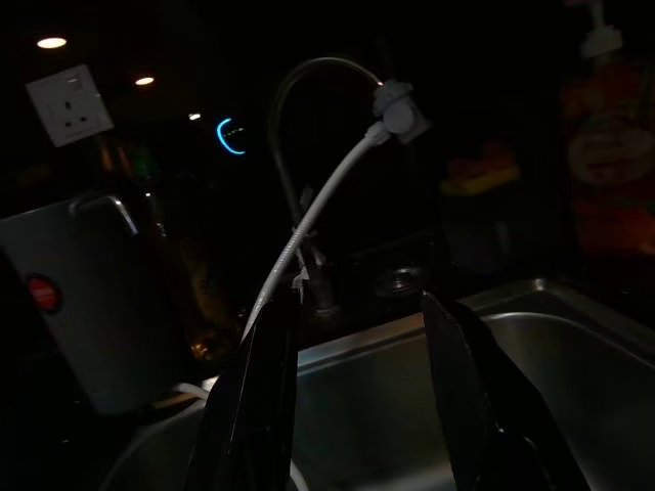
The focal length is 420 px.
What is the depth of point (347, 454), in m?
0.469
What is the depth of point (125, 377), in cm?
42.7
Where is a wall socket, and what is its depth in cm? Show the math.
Location: (71, 105)
Opposite edges: (40, 119), (98, 93)
Apparent size = √((98 - 40)² + (119 - 93)²) = 64 px
Actual size ≈ 7.9 cm
Distance from the camera = focal length × actual size / apparent size = 420 × 7.9 / 64 = 51.8 cm
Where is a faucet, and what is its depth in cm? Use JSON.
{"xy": [275, 149], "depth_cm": 46.5}
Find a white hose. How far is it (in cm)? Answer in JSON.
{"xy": [317, 204], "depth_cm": 39.1}
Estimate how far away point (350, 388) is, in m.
0.458
